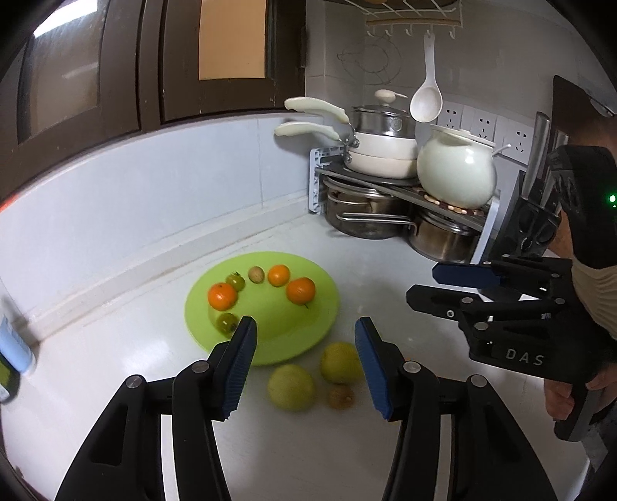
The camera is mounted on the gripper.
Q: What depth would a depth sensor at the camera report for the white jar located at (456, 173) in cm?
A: 29.7 cm.
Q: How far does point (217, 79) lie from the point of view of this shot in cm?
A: 35.0 cm.
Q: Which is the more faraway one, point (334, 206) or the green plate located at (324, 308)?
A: Point (334, 206).
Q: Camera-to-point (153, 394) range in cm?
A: 6.2 cm.
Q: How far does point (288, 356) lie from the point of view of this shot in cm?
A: 25.1 cm.
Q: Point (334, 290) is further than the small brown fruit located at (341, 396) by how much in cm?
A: 13.6 cm.
